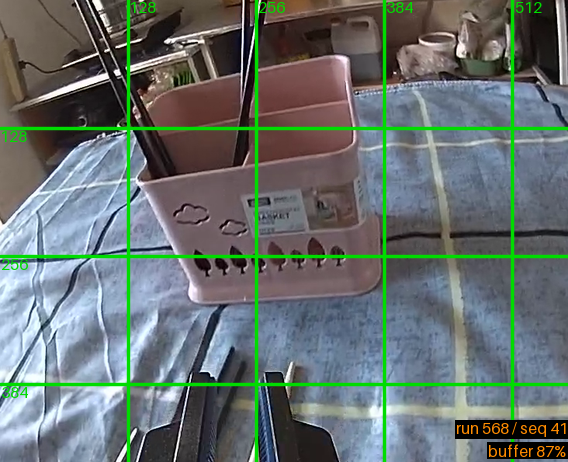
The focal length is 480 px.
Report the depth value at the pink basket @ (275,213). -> 0.306 metres
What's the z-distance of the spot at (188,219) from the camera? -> 0.319 metres
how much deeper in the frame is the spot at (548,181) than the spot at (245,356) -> 0.072 metres
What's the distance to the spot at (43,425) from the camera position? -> 0.284 metres
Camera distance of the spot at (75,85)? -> 1.363 metres
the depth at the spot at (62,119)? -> 1.613 metres
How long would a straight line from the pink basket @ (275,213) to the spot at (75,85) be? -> 1.320 metres
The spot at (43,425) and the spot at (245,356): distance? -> 0.154 metres
